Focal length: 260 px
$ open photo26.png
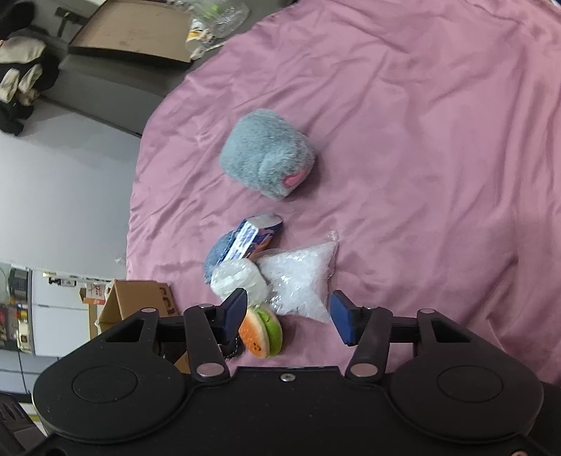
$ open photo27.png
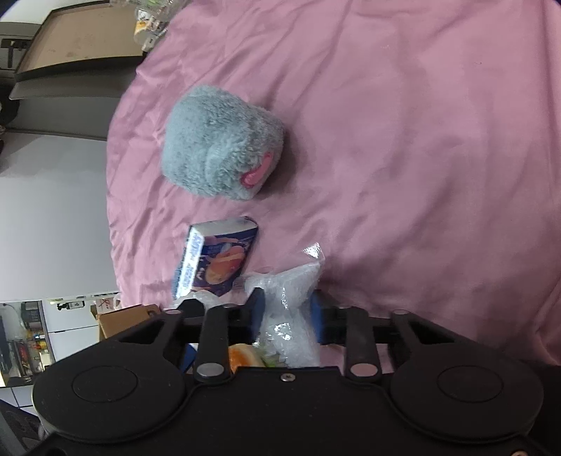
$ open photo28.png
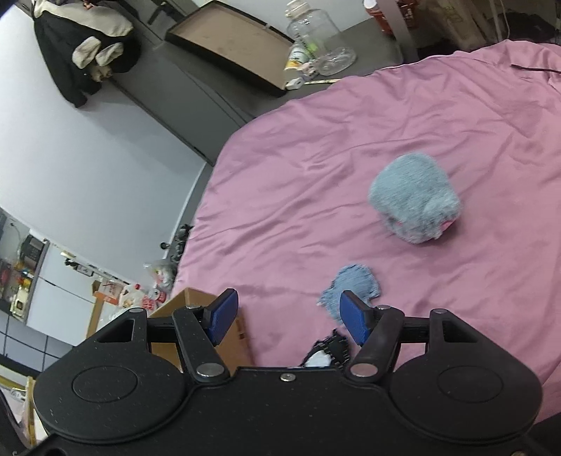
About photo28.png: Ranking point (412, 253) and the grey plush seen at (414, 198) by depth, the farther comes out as point (412, 253).
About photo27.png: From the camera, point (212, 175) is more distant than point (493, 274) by 1.5 in.
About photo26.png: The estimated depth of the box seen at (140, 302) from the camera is 12.6 in.
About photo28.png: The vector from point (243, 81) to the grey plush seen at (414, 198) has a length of 25.8 in.
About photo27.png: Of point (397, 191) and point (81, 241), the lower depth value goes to point (397, 191).
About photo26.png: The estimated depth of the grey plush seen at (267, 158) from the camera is 7.9 in.
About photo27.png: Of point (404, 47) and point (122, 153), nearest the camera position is point (404, 47).
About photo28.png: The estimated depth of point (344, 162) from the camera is 14.2 in.
